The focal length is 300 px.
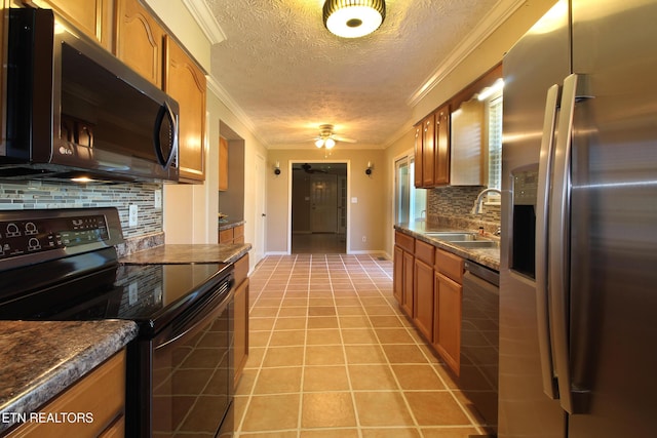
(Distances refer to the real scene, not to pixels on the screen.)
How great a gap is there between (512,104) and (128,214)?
187 cm

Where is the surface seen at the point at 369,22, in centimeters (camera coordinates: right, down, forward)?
(24, -115, 176)

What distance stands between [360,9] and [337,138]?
3.04 meters

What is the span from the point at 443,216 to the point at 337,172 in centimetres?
794

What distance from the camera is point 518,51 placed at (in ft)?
3.49

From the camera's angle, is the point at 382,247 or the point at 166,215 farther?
the point at 382,247

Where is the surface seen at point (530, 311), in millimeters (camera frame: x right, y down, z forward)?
(650, 298, 972)

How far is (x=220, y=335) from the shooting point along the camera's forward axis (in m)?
1.26

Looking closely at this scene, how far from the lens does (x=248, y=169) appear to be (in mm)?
4832

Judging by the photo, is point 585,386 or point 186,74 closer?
point 585,386

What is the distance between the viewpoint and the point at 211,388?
1.17m

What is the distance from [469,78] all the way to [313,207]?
964cm

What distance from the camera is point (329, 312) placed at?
3.10 metres

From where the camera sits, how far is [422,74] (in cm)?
280

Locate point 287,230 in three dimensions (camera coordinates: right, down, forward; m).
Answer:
(-0.87, 0.24, 6.46)

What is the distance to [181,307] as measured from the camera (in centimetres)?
89

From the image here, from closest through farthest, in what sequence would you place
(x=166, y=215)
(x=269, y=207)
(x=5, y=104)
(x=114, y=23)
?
(x=5, y=104), (x=114, y=23), (x=166, y=215), (x=269, y=207)

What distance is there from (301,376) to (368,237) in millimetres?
4745

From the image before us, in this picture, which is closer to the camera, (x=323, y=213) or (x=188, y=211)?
(x=188, y=211)

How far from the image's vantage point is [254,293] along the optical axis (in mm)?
3688

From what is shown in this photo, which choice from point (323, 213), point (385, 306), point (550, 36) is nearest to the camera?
point (550, 36)

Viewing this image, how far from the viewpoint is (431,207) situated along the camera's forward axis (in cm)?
386

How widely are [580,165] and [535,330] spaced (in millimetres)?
530
